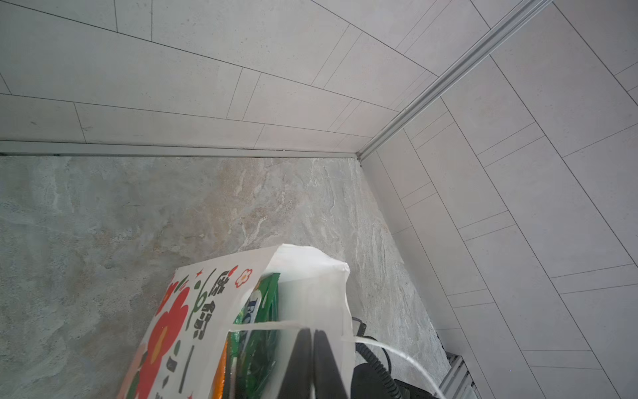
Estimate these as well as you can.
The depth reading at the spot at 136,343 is 324 mm.
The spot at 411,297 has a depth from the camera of 706 mm.
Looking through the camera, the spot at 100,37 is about 283 mm away.
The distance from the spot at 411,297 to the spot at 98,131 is 862 mm.
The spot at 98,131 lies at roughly 394 mm from the camera.
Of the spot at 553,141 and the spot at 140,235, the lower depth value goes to the spot at 140,235.
